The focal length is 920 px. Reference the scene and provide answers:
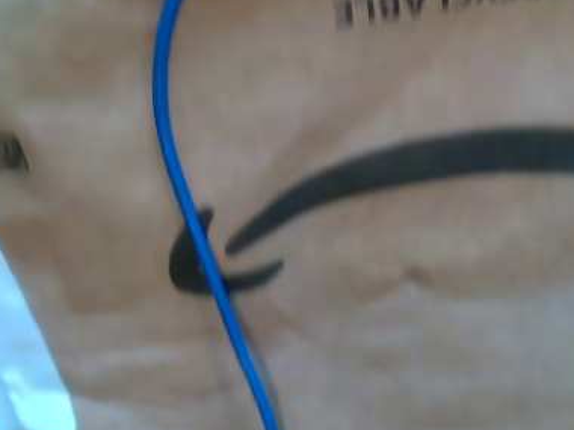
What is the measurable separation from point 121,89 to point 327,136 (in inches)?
3.51

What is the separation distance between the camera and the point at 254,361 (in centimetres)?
46.0

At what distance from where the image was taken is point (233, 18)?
0.37 meters

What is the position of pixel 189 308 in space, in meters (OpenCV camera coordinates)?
(-0.047, 0.045, 0.443)

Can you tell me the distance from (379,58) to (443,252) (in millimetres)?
100

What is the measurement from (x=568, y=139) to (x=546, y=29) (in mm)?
51

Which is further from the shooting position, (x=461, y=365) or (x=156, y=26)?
(x=461, y=365)

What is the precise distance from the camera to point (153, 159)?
1.319ft

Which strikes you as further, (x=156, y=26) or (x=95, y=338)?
(x=95, y=338)

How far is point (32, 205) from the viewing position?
0.41 m

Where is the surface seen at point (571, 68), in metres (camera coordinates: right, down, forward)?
(0.119, -0.061, 0.387)

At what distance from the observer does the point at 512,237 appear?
42.6cm

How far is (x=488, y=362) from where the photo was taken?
1.505 ft

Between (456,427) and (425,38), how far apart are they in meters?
0.21

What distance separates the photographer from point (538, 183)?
16.23 inches

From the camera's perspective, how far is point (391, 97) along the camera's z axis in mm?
392

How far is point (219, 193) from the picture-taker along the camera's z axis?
0.41 meters

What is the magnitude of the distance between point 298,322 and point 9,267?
13.9cm

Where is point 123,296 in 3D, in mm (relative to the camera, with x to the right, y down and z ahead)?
(-78, 39, 440)

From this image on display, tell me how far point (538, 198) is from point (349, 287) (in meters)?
0.10

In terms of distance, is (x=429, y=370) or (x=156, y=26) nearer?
(x=156, y=26)
